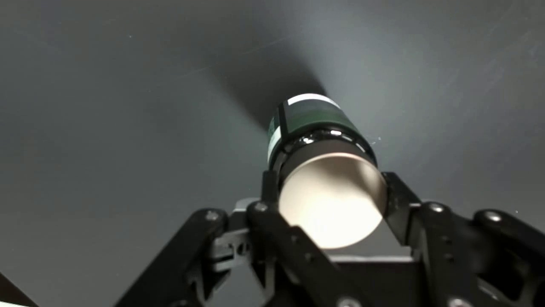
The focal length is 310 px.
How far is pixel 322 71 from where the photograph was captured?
26.5cm

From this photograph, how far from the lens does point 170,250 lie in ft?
0.318

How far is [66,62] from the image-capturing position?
25.2 centimetres

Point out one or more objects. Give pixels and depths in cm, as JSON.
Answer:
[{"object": "copper-coloured lid", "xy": [332, 203], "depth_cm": 15.7}]

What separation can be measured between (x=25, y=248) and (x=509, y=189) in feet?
1.691

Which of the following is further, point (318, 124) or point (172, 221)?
point (172, 221)

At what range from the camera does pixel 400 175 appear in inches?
12.42

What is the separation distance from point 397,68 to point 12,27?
30.6cm

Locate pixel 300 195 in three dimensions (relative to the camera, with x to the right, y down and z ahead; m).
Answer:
(0.013, 0.020, 0.155)

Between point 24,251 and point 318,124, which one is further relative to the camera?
point 24,251

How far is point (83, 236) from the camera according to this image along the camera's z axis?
33.0cm

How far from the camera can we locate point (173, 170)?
0.300 m

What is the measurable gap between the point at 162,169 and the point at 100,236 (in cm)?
11.0

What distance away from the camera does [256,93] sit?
10.66 inches

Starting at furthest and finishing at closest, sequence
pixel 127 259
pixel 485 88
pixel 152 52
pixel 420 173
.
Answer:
1. pixel 127 259
2. pixel 420 173
3. pixel 485 88
4. pixel 152 52

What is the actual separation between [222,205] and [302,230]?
0.230 metres

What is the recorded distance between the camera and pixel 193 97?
27.0 cm

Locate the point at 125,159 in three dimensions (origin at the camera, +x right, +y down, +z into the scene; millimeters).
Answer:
(-139, 4, 292)
